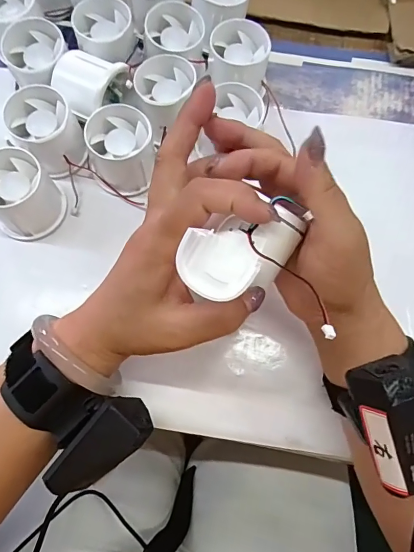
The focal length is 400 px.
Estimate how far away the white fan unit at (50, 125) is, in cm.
33.1
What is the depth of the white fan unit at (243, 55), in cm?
35.5
